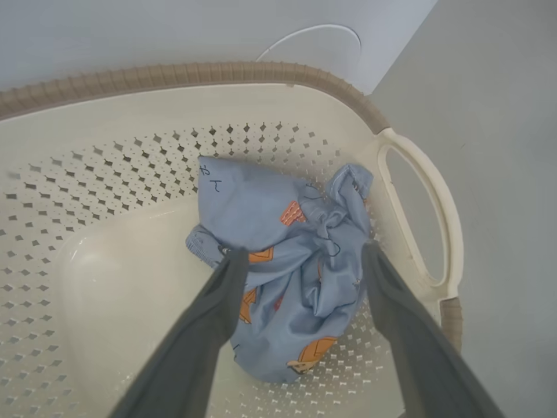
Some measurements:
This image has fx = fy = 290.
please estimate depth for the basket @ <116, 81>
I'd estimate 16.9 centimeters.

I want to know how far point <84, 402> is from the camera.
23.9 centimeters.

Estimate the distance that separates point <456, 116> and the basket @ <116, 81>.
Close to 41.6 centimeters.

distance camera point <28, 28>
Point <28, 28> sits about 12.7 centimeters away.

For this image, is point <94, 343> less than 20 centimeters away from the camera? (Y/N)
N

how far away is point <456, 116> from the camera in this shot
Around 38.1 centimeters.

